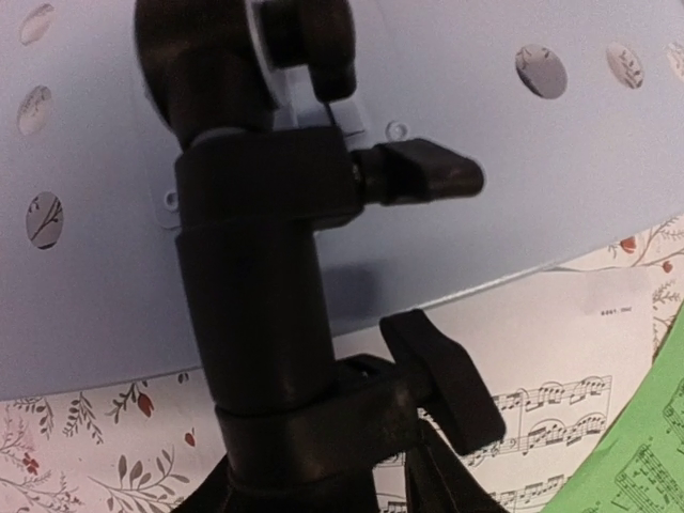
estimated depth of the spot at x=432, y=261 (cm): 9.6
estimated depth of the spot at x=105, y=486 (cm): 13.0
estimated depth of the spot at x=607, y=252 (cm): 13.4
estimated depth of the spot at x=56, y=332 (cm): 9.6
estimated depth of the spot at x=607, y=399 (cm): 12.3
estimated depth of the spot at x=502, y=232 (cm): 9.6
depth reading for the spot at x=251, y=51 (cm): 4.6
